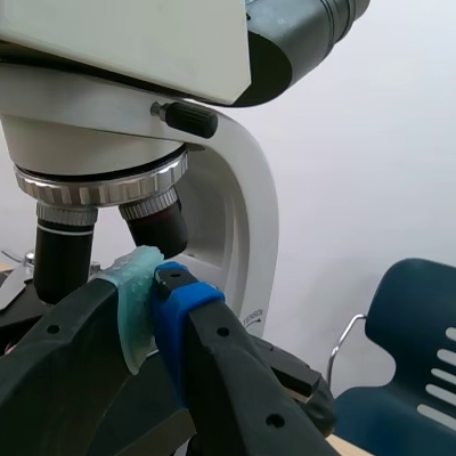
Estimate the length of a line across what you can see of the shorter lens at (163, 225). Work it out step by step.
Actual size: about 2.1 cm
Edges: (133, 236), (182, 219)
Apparent size = sqrt((182 - 133)^2 + (236 - 219)^2) = 52 px
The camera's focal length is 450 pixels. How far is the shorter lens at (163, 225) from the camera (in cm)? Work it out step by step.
Distance = focal length * actual size / apparent size = 450 * 2.1 / 52 = 18.2 cm
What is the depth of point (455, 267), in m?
1.038
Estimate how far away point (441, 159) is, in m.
0.988
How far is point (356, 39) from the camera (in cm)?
97.0
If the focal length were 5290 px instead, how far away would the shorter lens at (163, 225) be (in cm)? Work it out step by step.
Distance = focal length * actual size / apparent size = 5290 * 2.1 / 52 = 213.6 cm
